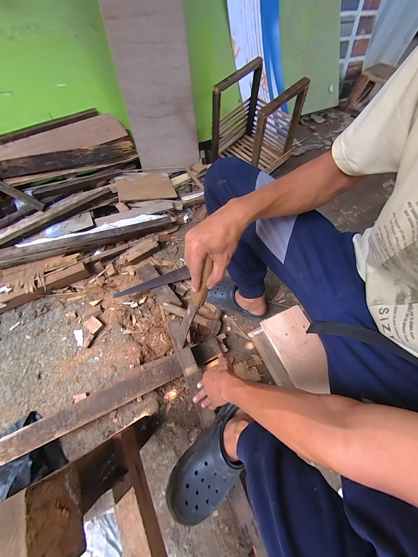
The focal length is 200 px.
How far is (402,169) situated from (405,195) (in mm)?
49

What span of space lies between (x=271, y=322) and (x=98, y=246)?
2.442ft

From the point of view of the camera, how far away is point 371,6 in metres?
1.421

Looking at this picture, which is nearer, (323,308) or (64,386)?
(323,308)

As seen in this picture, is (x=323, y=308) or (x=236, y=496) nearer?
(x=323, y=308)

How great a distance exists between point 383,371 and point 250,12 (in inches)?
70.90

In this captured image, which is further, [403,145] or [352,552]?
[403,145]

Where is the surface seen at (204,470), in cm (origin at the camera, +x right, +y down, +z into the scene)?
(-0.9, 41.2, 42.3)

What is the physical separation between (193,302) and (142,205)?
71.6 cm

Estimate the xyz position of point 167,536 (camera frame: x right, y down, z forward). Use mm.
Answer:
(-102, 641, 490)

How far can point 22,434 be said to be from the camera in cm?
49.5

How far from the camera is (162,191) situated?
979 mm

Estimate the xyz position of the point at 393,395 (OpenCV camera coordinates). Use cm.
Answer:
(22.9, 14.6, 24.6)

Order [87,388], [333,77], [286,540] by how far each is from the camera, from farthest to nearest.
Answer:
1. [333,77]
2. [87,388]
3. [286,540]

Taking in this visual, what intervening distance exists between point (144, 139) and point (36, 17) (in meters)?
0.464

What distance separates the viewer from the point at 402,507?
17.2 centimetres

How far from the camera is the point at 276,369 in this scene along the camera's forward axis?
2.070ft

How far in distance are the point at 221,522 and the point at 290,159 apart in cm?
162.5

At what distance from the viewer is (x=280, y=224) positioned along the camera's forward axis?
39.3 cm

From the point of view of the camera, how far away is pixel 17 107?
0.811 meters

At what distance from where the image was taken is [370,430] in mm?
188

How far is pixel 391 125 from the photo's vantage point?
24.4 centimetres

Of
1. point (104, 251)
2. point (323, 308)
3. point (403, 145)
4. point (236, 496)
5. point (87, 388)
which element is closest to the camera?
point (403, 145)
